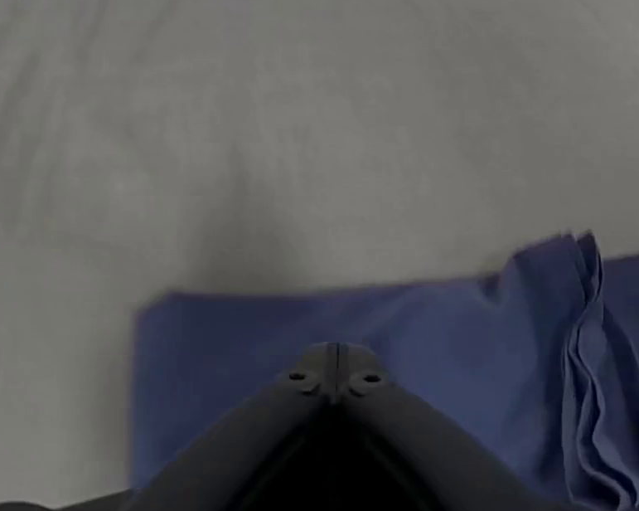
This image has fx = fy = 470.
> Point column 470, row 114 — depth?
11.6 in.
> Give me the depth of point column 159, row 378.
7.2 in.
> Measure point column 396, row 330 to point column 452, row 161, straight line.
4.7 in.
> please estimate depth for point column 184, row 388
7.2 in.
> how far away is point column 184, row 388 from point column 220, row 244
2.9 in.
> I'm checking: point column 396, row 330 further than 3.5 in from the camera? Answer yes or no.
Yes.
